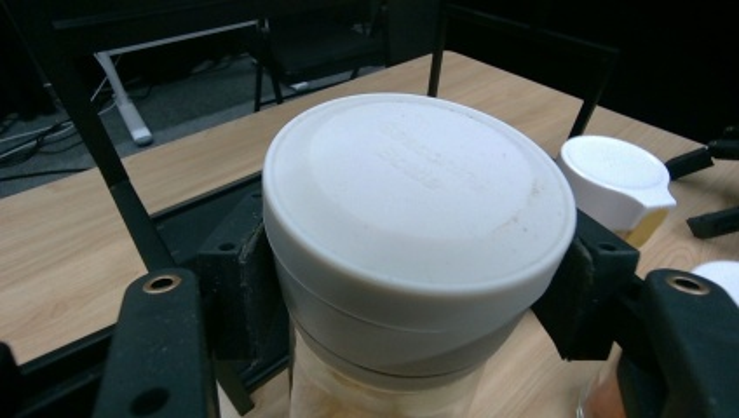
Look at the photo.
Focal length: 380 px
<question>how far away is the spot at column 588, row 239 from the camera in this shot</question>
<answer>Roughly 7.8 cm</answer>
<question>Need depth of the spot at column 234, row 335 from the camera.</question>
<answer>Roughly 7.8 cm</answer>
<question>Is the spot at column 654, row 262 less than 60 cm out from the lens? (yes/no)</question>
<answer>Yes</answer>
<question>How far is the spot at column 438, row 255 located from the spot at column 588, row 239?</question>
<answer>Roughly 3.9 cm</answer>
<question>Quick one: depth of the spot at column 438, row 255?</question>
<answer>Roughly 6.0 cm</answer>
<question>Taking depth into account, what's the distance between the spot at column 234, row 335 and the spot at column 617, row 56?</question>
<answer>Roughly 38.9 cm</answer>
